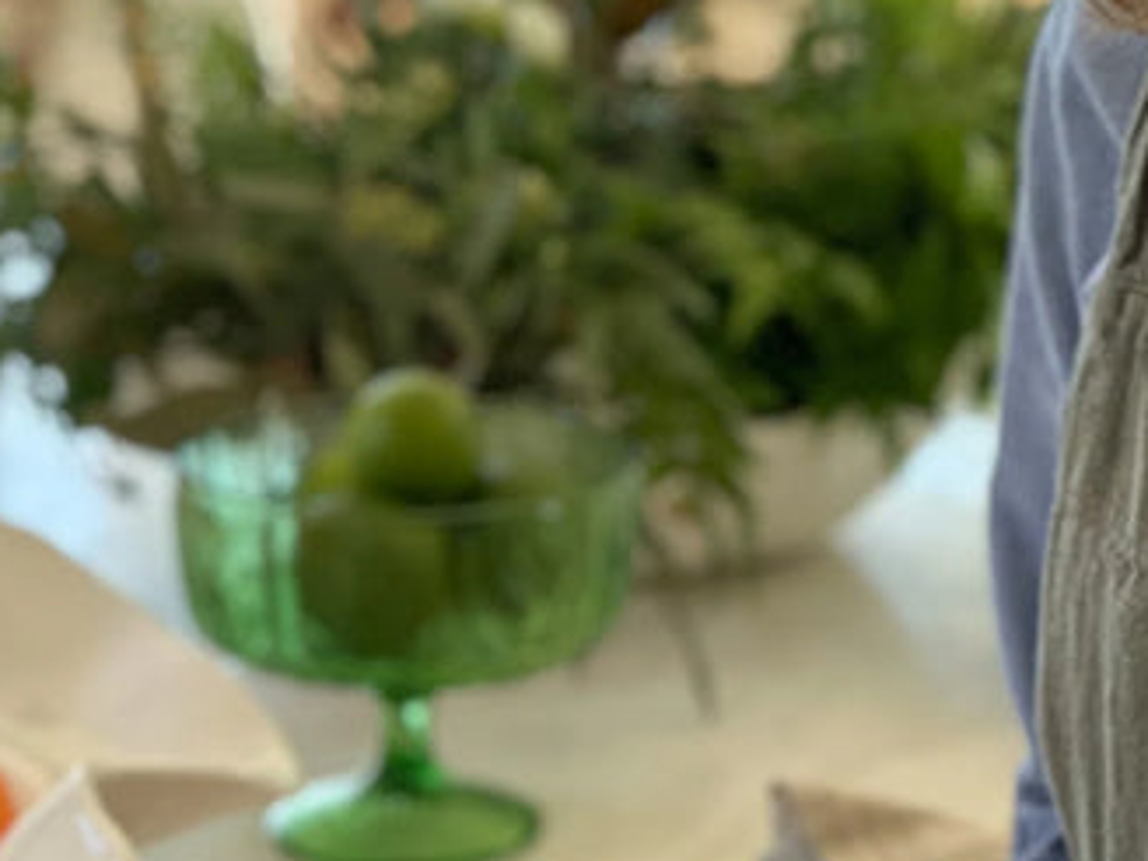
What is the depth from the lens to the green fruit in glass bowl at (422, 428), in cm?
139.0
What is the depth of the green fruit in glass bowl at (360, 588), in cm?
137.7
